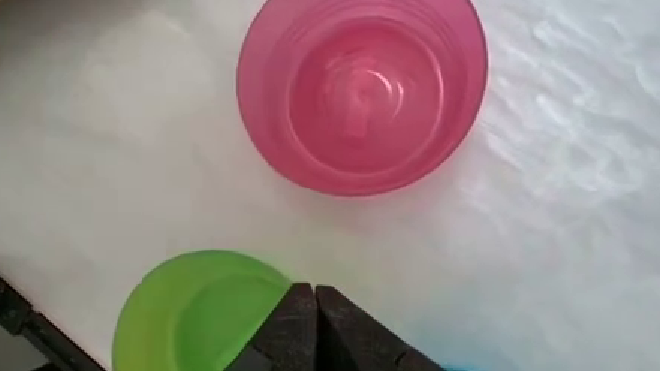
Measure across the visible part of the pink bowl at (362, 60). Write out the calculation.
Actual size ~ 14.0 cm
Edge pixels: (238, 73), (487, 73)
Size in the image = 487 - 238 = 249 px
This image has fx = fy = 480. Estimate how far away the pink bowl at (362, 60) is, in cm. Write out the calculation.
Depth = focal length * actual size / size in the image = 480 * 14.0 / 249 = 27.0 cm
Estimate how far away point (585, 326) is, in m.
0.254
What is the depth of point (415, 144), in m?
0.274
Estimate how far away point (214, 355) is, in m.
0.304
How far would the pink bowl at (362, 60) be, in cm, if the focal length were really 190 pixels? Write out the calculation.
Depth = focal length * actual size / size in the image = 190 * 14.0 / 249 = 10.7 cm
